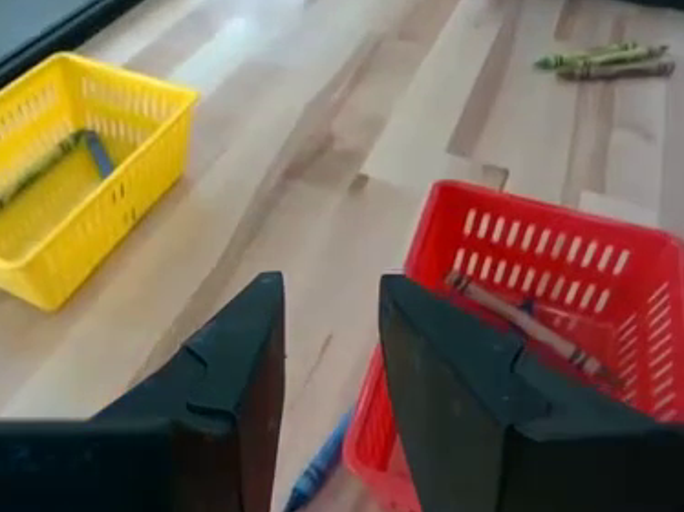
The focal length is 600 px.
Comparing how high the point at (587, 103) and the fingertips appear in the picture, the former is higher.
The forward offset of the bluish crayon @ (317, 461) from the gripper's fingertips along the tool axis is 9.8 centimetres.
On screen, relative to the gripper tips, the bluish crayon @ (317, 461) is lower.
